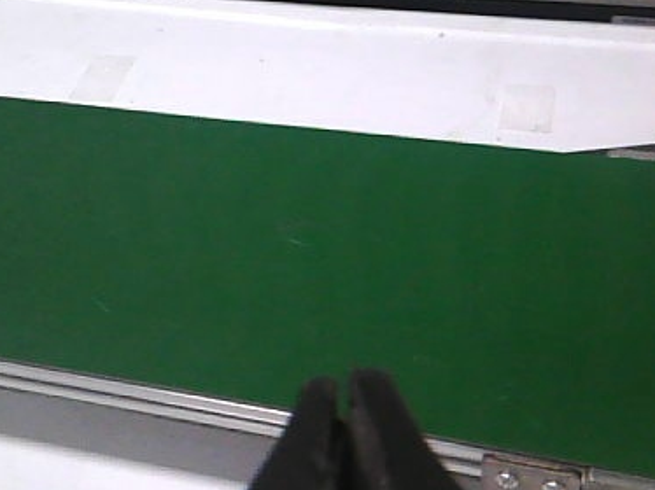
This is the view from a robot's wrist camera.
Depth to pixel (566, 6), please.
(1) 121.5 centimeters
(2) 55.7 centimeters
(3) 25.5 centimeters
(4) 265.1 centimeters
(2)
Which is further into the scene, pixel (130, 468) or pixel (568, 111)?
(1) pixel (130, 468)
(2) pixel (568, 111)
(2)
please estimate depth for pixel (307, 277)
(1) 23.1 centimeters
(2) 35.5 centimeters
(2)
In terms of distance from the camera, by what margin does pixel (42, 235) exceed pixel (591, 419)?
(1) 26.9 centimeters
(2) 18.5 centimeters
(3) 8.8 centimeters
(4) 12.8 centimeters
(3)
Quick one: depth of pixel (592, 70)?
(1) 111.7 centimeters
(2) 52.1 centimeters
(3) 24.3 centimeters
(2)
